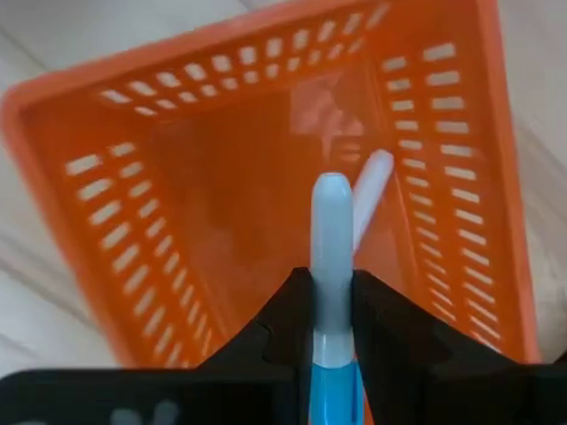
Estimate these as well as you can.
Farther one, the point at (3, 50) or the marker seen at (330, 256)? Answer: the point at (3, 50)
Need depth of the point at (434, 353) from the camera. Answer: 6.2 centimeters
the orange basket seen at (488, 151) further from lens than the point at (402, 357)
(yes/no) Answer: yes
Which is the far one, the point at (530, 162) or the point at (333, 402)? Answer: the point at (530, 162)
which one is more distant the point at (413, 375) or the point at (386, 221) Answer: the point at (386, 221)
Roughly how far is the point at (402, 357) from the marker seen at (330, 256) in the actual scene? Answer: 3.7 centimeters
